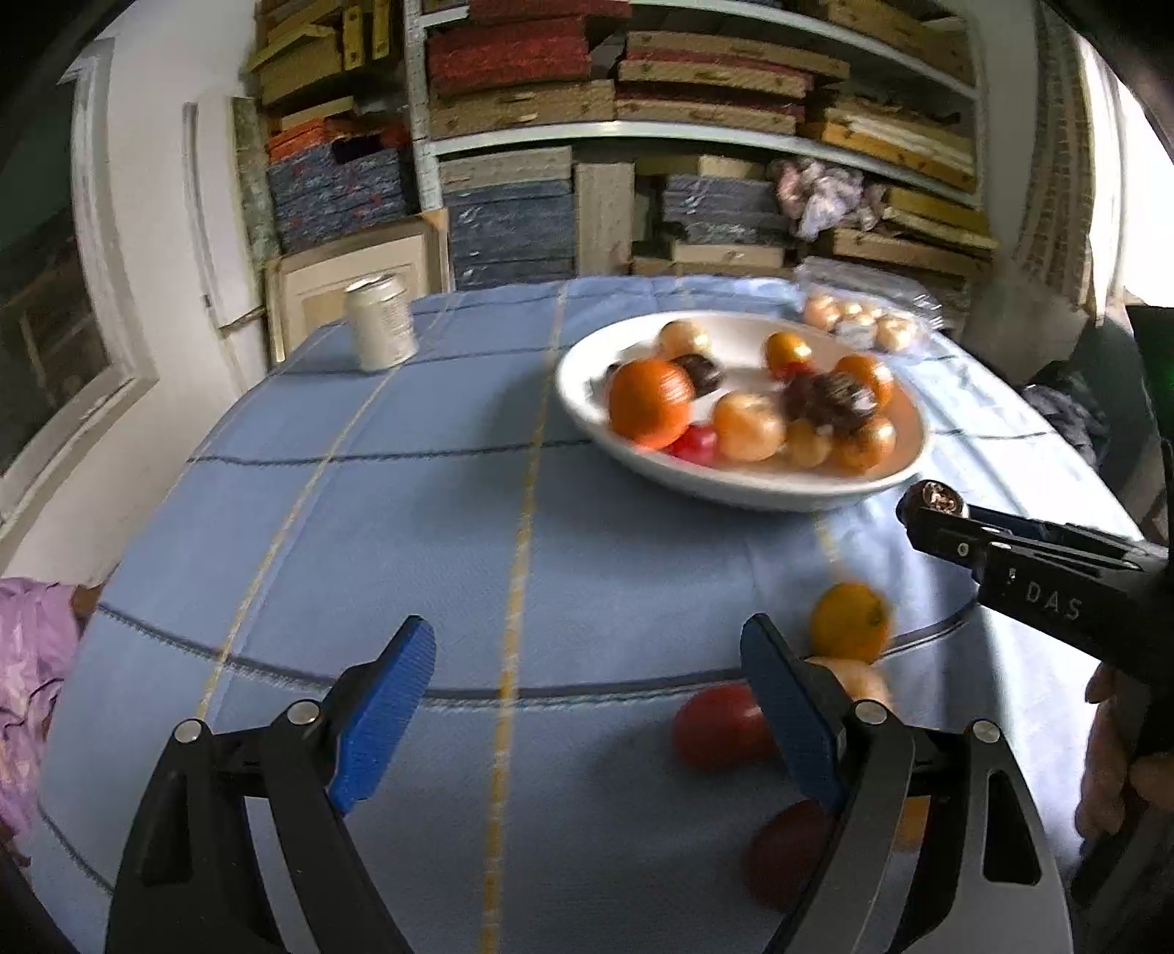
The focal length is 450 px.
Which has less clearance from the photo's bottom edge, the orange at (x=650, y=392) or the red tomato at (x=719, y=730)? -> The red tomato.
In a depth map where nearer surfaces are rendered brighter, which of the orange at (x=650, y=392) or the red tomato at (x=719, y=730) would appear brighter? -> The red tomato.
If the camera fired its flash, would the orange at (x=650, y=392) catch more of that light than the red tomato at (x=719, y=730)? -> No.
